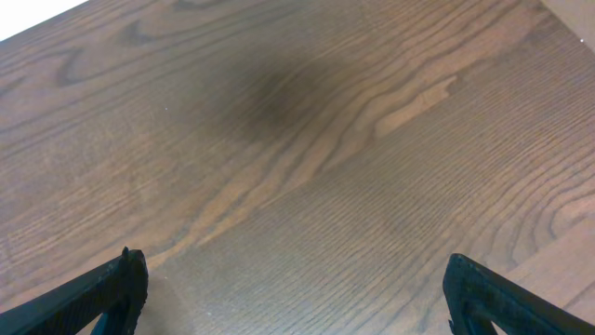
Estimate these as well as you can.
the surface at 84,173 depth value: 13.0 in.
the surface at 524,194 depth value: 12.4 in.
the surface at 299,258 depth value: 12.0 in.
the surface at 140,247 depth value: 12.2 in.
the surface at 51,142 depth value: 13.4 in.
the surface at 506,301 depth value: 2.7 in.
